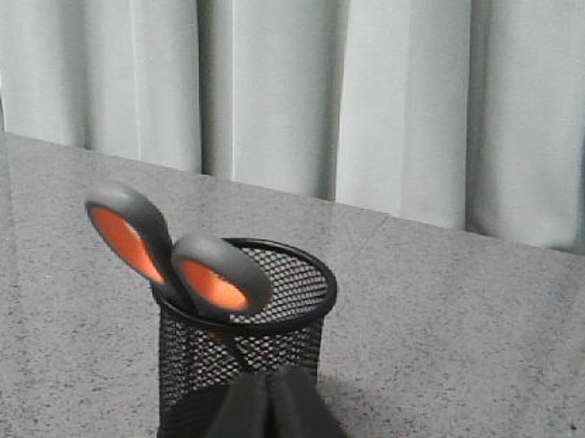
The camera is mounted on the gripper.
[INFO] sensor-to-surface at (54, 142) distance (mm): 818
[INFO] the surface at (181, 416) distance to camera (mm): 312
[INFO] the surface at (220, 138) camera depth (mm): 759
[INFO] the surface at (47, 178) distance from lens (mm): 705
